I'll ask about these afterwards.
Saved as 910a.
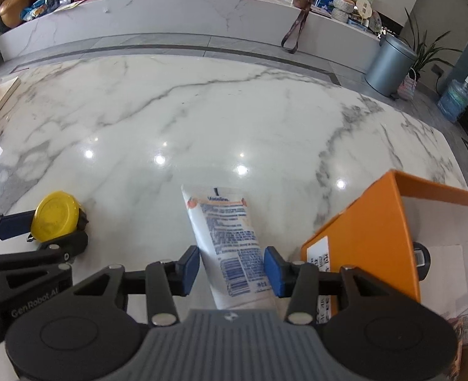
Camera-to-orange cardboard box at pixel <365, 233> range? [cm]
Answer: 10.4
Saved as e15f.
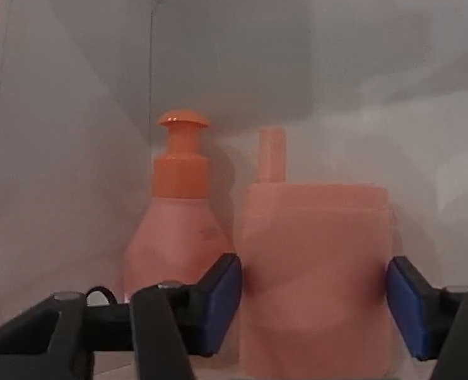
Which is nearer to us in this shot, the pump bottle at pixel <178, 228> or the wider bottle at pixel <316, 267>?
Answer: wider bottle
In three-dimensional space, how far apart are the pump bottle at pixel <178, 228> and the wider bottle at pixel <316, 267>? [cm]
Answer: 8.7
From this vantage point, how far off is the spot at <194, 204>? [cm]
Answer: 21.1
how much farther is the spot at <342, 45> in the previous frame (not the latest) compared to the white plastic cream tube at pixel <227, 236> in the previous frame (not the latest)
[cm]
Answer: 105.9
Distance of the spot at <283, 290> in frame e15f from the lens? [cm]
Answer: 13.4
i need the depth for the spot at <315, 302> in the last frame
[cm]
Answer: 13.1
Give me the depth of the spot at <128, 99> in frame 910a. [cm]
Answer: 26.0
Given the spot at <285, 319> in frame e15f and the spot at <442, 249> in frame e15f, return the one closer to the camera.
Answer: spot at <285, 319> in frame e15f
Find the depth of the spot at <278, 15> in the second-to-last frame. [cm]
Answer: 110.8
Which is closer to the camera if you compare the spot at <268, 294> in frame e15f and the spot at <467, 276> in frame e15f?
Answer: spot at <268, 294> in frame e15f
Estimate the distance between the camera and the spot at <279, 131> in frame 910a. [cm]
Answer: 26.1
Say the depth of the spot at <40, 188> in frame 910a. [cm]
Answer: 18.0
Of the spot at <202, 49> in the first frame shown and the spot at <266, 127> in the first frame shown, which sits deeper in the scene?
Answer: spot at <202, 49> in the first frame shown
